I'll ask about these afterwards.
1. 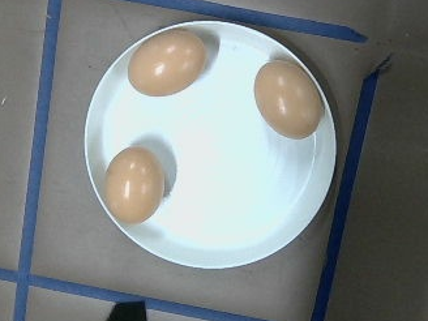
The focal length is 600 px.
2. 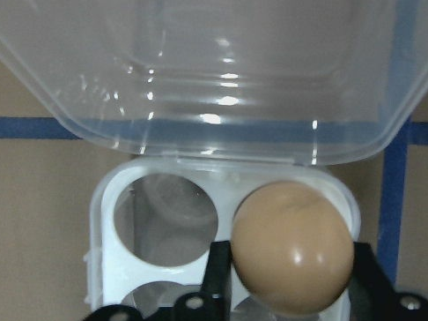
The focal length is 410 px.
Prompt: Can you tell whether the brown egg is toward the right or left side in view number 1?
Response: Left

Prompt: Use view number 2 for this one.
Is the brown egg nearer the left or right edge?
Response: Right

